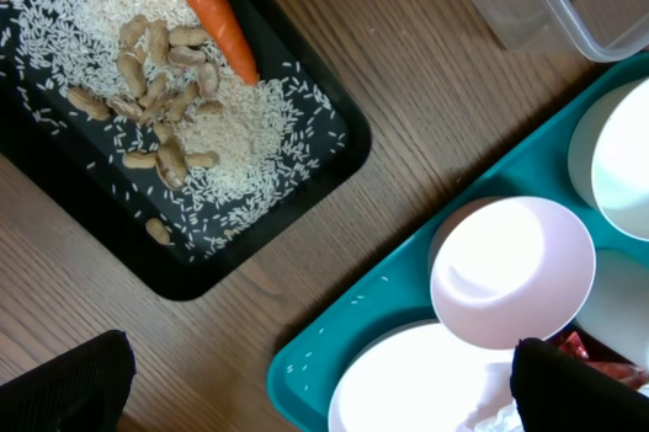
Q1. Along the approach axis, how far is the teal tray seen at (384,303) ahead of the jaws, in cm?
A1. 19.6

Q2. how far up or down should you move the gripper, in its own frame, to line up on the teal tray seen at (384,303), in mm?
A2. down 144

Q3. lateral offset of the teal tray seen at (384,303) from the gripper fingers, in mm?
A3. right 51

